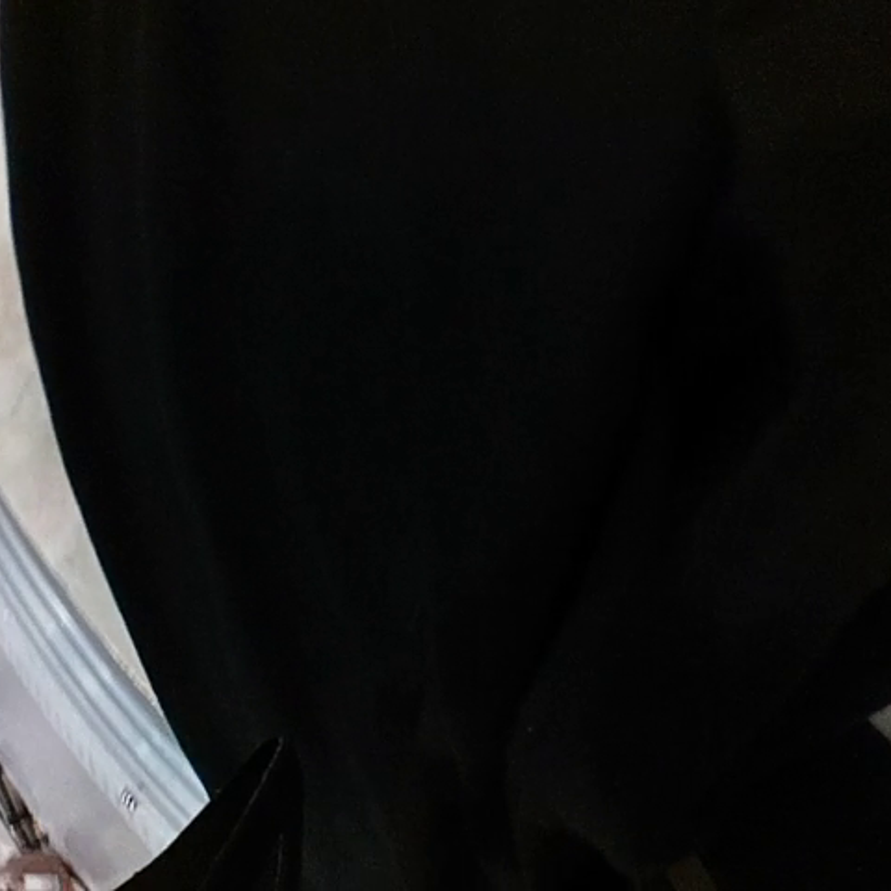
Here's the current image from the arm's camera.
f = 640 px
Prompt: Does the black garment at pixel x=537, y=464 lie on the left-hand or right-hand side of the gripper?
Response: Right

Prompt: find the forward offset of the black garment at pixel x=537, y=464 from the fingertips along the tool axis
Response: 2.1 centimetres

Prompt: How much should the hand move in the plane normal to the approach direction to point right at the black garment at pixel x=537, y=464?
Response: Right by 1.1 centimetres and up by 4.5 centimetres

